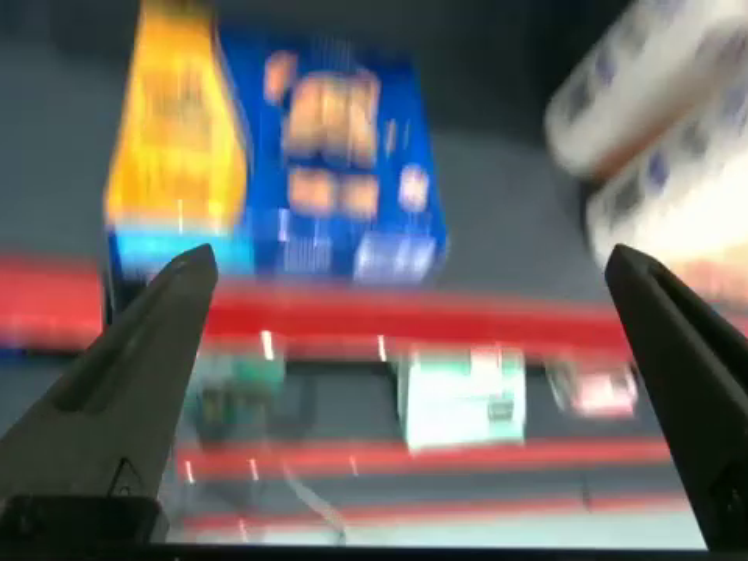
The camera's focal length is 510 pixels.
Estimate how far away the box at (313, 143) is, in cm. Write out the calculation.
Physical size ≈ 14.5 cm
Edges: (118, 139), (428, 146)
Apparent size = √((428 − 118)² + (146 − 139)²) = 310 px
Distance = focal length × physical size ÷ apparent size = 510 × 14.5 ÷ 310 = 23.9 cm
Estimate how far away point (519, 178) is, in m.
0.350
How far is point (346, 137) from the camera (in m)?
0.251
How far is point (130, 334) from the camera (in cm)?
9.0
